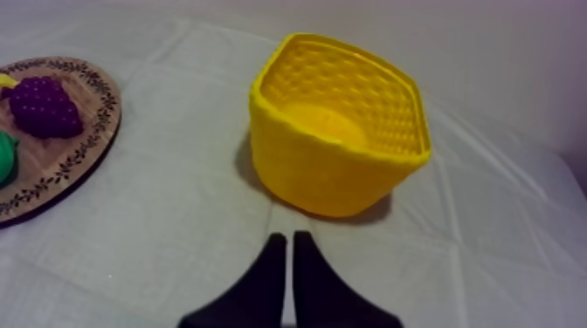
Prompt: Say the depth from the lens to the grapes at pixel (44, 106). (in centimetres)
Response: roughly 28.5 centimetres

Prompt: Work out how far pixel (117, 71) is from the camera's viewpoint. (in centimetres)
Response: roughly 42.0 centimetres

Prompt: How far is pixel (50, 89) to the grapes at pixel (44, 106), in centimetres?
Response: roughly 2.5 centimetres

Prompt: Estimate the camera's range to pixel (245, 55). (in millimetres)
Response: roughly 537 millimetres

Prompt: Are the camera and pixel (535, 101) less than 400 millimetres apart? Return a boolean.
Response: false

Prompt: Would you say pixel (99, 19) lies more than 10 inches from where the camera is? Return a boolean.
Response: true

